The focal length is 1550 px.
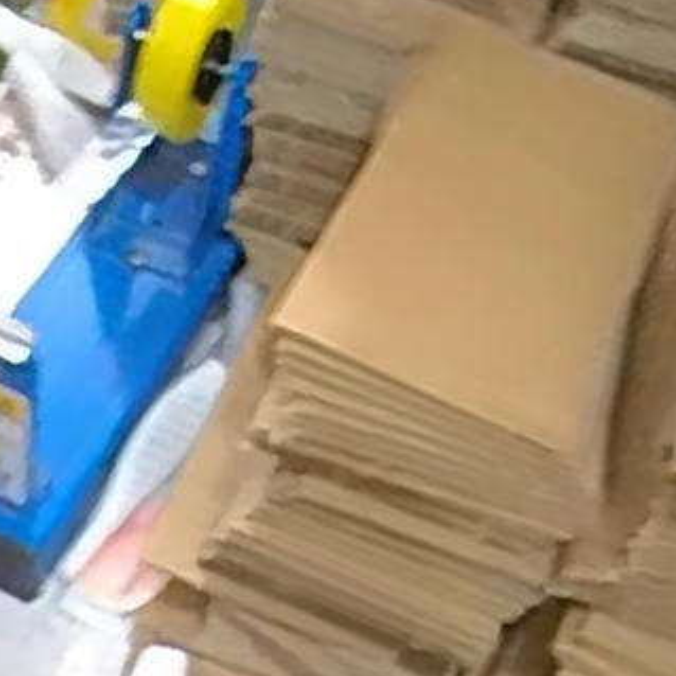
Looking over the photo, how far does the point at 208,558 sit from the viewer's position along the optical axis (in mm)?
456

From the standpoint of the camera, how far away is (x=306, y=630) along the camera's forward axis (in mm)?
466

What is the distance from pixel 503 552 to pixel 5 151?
356 millimetres

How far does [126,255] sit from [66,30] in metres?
0.155

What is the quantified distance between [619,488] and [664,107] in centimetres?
14.1

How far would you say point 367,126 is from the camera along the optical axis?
52.8 centimetres

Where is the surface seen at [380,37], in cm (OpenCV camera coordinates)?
(1.4, -9.8, 50.4)

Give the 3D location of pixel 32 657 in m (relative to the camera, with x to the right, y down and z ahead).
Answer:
(-0.102, 0.107, 0.514)

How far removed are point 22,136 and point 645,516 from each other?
15.17 inches

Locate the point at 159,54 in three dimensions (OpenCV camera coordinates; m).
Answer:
(-0.064, -0.101, 0.548)

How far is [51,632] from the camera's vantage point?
0.520 m

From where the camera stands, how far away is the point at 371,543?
1.391ft

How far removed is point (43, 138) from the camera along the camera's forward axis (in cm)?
66.3

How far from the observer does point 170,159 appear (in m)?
0.581

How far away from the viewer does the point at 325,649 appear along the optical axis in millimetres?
468

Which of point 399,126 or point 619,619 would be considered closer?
point 619,619

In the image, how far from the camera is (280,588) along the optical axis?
17.51 inches

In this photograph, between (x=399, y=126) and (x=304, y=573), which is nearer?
(x=304, y=573)

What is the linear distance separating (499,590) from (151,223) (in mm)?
241

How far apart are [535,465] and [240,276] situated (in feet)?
0.773
